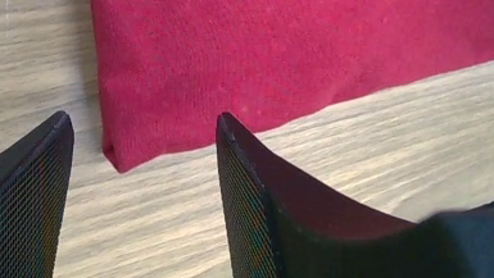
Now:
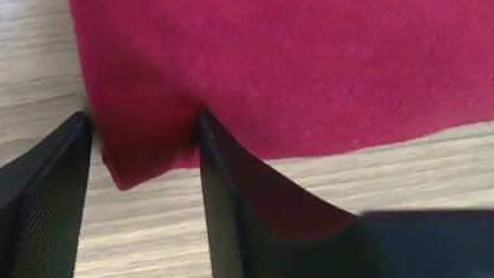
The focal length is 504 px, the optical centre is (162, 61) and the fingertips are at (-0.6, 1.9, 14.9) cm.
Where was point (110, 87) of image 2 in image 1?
[114, 87]
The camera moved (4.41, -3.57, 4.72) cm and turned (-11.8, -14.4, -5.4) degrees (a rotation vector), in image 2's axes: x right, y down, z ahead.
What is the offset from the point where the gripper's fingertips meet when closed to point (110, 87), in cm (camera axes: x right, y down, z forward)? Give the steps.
In image 1: (114, 87)
Lens distortion: small
Corrected for the turn = (114, 87) rotated by (11.8, 14.4, 5.4) degrees = (245, -17)
Disparity in x = 245 − 110 = 135 px
Pixels from centre = 245 − 162 = 83 px
Depth = (focal length × move right − pixels from centre × move ahead) ÷ disparity = (504 × 4.41 − 83 × 4.72) ÷ 135 = (2222.64 − 391.76) ÷ 135 = 1830.88 ÷ 135 = 13.6 cm
Right of the camera = (x − centre x) × depth ÷ focal length = (110 − 162) × 13.6 ÷ 504 = -1.4 cm
Down from the camera = (y − centre y) × depth ÷ focal length = (87 − 61) × 13.6 ÷ 504 = 0.7 cm
From the fingertips = (right, down, depth) − fingertips = (-1.4, 0.7, 13.6) − (-0.6, 1.9, 14.9) = (-0.8, -1.2, -1.3) cm
Between the fingers? maybe
